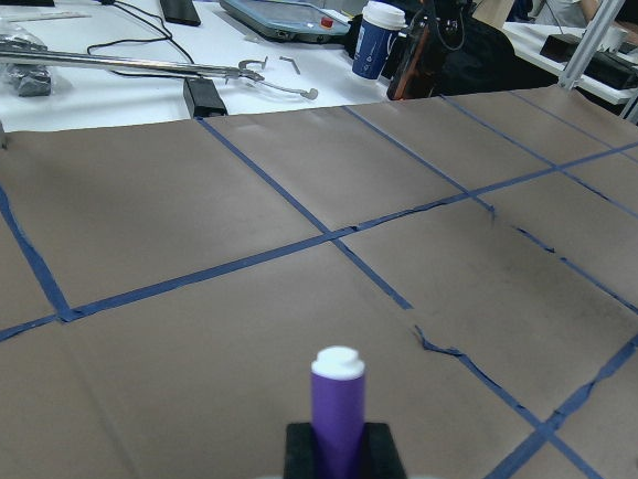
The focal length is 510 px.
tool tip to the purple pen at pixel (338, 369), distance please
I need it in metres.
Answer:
That's about 0.036 m.
